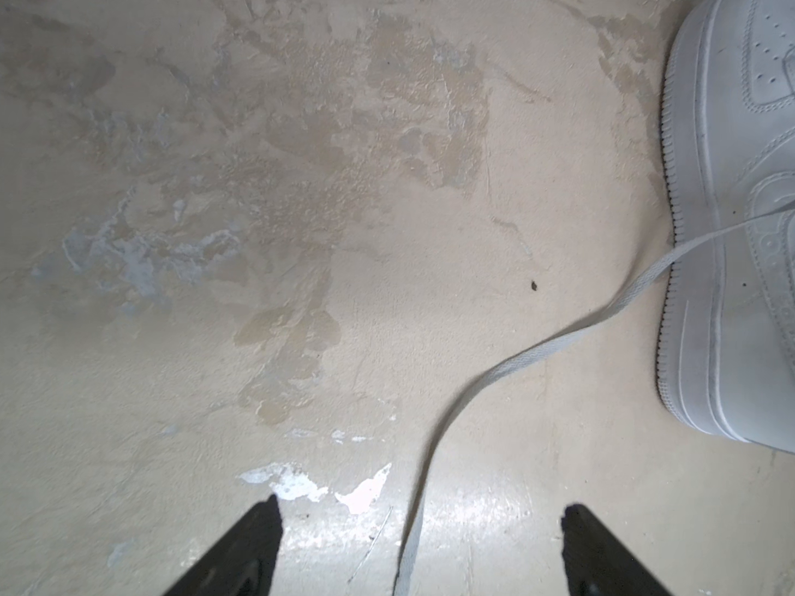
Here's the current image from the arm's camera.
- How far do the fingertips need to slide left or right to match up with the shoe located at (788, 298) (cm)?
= right by 19.6
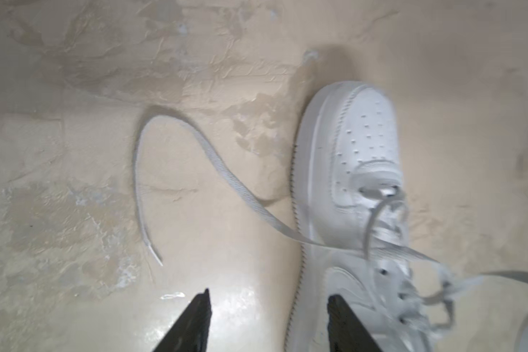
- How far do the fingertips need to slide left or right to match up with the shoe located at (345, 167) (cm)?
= right by 5.9
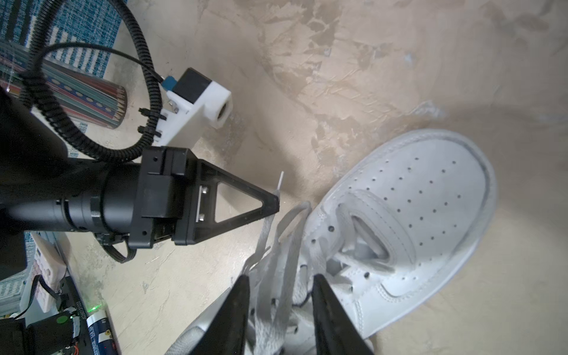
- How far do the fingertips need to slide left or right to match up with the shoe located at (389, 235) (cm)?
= right by 6.3
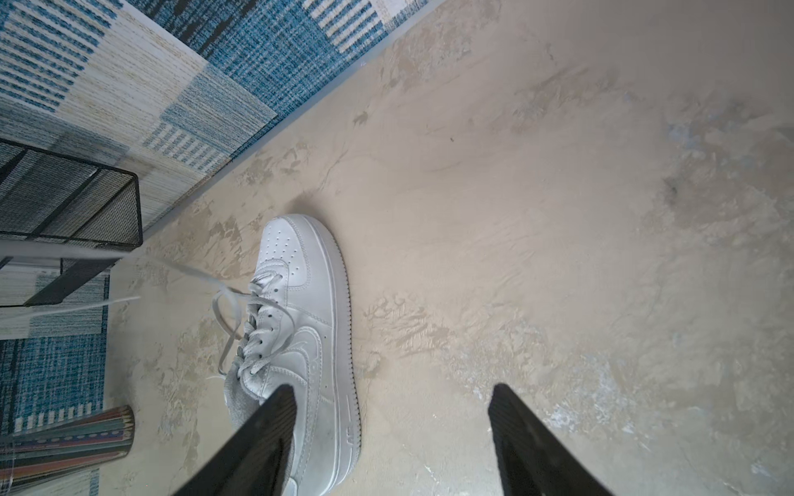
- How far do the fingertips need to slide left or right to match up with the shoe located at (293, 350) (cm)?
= left by 9.1
